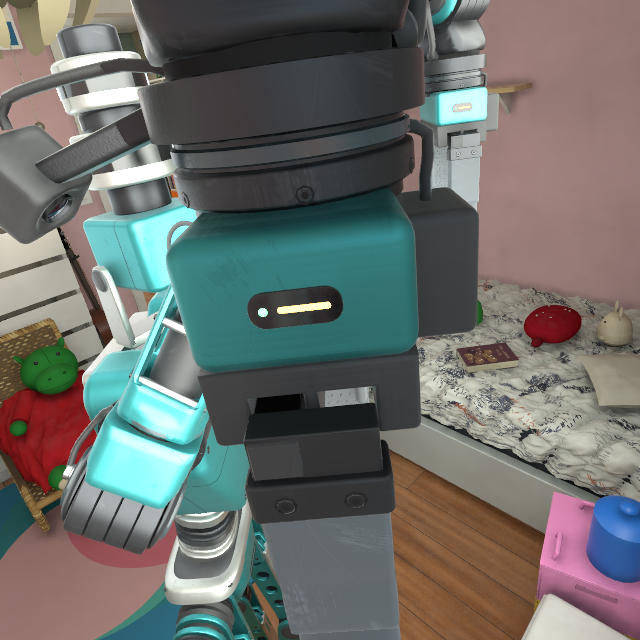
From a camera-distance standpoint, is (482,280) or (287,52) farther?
(482,280)

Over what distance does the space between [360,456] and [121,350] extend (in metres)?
0.567

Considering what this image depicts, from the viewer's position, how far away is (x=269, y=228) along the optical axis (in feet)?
0.296

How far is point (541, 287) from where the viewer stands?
7.758 ft

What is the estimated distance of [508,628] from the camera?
1.441m

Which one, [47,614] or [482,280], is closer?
[47,614]

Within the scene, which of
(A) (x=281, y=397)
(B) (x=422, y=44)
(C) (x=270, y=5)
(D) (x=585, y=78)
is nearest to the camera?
(C) (x=270, y=5)

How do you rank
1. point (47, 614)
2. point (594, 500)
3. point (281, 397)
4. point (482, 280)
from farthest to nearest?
point (482, 280) → point (47, 614) → point (594, 500) → point (281, 397)

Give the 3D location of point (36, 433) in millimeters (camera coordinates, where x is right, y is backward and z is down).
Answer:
(-1133, -1866, 454)

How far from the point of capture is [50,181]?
0.449 feet

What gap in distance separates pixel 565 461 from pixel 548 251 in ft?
3.795

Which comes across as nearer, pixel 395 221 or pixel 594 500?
pixel 395 221

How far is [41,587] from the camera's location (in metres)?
1.768

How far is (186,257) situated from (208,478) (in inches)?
20.50

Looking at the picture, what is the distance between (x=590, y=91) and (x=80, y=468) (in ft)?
7.321

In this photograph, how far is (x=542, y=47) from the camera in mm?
1944

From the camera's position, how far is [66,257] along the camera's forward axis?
226.5 cm

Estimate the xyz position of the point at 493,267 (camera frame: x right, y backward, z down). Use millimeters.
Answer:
(934, -2514, -283)

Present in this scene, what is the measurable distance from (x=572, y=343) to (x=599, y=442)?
59.4cm

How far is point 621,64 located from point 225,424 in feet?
7.458

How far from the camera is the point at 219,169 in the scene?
0.103 metres

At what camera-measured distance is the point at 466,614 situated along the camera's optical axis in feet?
4.899

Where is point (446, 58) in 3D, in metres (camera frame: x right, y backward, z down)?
(0.123, -0.453, -0.254)
